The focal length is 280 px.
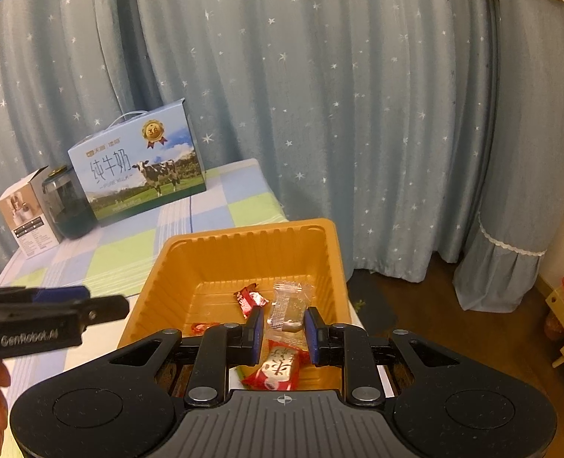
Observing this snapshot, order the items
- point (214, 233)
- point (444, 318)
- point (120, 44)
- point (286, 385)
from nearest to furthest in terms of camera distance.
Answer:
point (286, 385)
point (214, 233)
point (120, 44)
point (444, 318)

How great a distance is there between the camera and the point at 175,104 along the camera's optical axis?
49.5 cm

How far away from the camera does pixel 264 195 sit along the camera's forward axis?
20.90 inches

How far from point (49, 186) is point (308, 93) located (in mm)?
703

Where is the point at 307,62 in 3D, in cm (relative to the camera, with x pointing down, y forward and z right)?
(-45.7, 66.5, 6.8)

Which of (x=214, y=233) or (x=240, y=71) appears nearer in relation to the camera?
(x=214, y=233)

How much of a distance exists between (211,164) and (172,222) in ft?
1.021

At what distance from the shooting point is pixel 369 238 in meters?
1.178

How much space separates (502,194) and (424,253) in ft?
1.458

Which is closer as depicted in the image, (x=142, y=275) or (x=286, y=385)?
(x=286, y=385)

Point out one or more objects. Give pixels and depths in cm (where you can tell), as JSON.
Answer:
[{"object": "dark red snack packet", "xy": [249, 300]}, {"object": "blue milk carton box", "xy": [139, 171], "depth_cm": 52.8}, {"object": "small white box", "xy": [24, 212]}, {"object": "clear-wrapped snack", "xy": [290, 305]}, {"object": "orange plastic tray", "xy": [248, 242], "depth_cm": 33.6}]

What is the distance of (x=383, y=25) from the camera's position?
66.5cm

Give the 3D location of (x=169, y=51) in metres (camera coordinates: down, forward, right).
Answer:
(-0.454, 0.561, -0.284)

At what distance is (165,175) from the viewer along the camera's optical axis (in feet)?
1.804

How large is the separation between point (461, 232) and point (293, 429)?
137.5 cm

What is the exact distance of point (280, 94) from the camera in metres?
0.714

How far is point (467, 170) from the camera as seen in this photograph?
0.958m

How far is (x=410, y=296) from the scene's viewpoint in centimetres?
117.4
